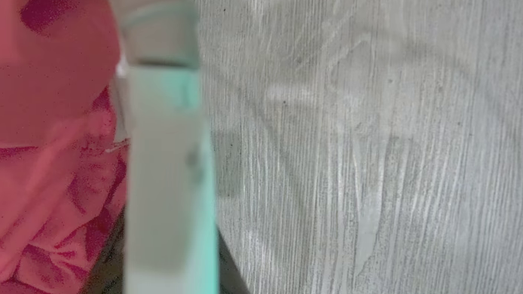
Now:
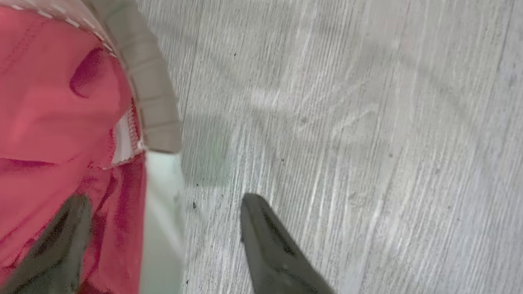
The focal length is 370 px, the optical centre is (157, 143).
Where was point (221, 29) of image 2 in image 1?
out of view
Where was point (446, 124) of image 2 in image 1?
[442, 42]
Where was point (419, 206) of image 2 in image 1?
[427, 127]
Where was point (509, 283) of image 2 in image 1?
out of view
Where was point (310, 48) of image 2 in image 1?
out of view
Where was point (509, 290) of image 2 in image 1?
out of view
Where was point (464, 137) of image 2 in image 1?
[462, 51]
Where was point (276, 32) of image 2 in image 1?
out of view
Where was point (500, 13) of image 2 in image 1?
out of view
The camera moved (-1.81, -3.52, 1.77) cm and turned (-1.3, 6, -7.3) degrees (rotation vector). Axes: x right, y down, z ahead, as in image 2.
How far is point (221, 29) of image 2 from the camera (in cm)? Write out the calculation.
Same point in image 1: out of view, so can't triangulate
Estimated depth ≈ 23.4 cm
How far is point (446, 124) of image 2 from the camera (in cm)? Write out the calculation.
Same point in image 1: (442, 42)
Lens distortion: too large to triangulate
Estimated depth ≈ 22.1 cm
